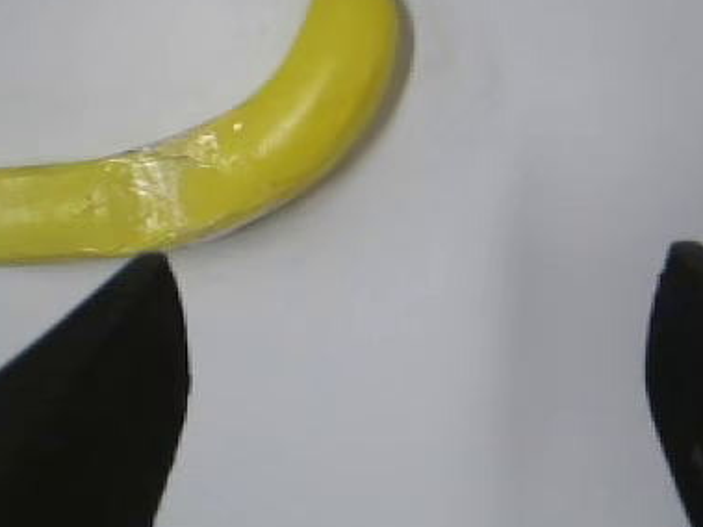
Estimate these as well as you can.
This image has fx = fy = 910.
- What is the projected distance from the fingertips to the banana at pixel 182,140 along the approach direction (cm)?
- 15.9 cm
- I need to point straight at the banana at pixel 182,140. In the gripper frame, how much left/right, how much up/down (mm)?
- left 71 mm, then down 45 mm
